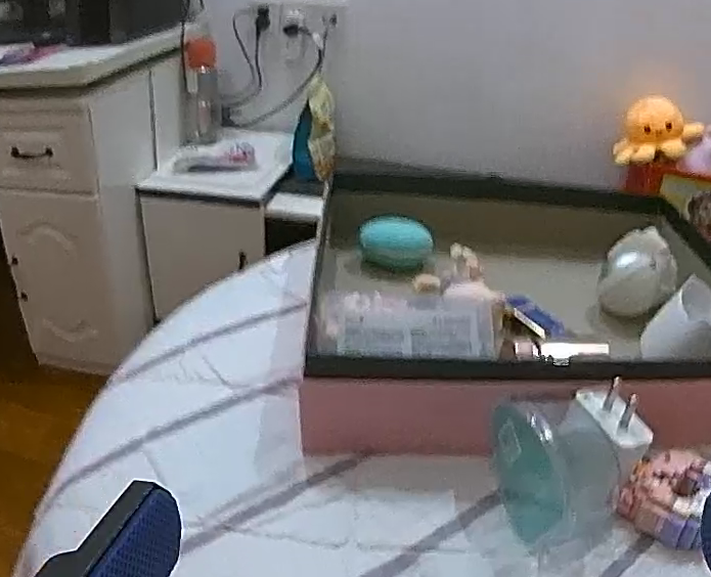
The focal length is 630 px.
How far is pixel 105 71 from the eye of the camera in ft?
3.574

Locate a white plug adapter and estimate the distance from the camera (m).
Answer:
[612, 416], 0.261 m

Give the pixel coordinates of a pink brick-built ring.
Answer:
[671,501]

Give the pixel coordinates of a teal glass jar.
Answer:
[538,471]

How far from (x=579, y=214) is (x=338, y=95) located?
1.125m

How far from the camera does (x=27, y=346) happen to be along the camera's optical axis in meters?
1.479

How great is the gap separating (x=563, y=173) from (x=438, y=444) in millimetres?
1318

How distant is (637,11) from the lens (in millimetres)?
1250

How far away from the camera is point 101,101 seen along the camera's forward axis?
110.6 cm

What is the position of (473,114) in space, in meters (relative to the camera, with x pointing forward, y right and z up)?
(1.454, 0.275, 0.420)

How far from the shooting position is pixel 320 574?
0.774ft

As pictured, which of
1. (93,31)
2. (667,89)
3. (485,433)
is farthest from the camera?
(667,89)

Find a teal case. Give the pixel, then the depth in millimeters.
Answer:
[395,240], 435 millimeters

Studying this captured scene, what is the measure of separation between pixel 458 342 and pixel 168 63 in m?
1.256

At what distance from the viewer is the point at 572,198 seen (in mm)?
474

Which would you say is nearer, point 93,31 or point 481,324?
point 481,324

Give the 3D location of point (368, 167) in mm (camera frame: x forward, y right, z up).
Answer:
(1514, 29, 294)

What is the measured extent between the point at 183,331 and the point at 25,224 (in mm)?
1042

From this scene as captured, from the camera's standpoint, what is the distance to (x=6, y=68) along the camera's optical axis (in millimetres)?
1073

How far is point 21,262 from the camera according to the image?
1269 mm

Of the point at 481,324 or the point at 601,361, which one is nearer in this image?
the point at 601,361
